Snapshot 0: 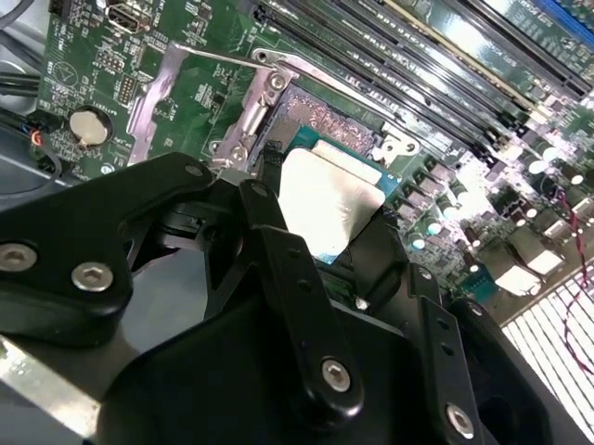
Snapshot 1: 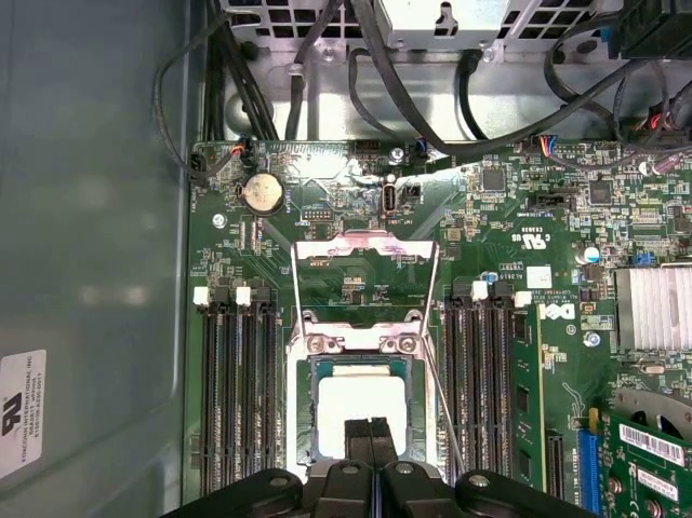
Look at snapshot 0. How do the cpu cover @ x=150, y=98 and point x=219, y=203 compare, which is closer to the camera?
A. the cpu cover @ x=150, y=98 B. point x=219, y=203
B
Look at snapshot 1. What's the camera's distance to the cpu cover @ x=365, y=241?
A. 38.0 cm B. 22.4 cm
B
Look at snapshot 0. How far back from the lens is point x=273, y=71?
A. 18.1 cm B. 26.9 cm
A
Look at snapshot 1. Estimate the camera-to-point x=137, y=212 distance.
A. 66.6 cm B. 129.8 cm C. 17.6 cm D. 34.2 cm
C
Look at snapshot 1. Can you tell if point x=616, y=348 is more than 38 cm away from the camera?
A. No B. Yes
A
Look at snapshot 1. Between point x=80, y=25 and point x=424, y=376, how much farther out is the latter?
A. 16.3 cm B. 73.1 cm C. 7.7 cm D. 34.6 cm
C
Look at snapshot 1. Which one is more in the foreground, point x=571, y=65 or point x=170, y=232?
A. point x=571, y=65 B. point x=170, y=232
B
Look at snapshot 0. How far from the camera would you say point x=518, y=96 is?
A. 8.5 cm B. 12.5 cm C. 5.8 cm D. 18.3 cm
D
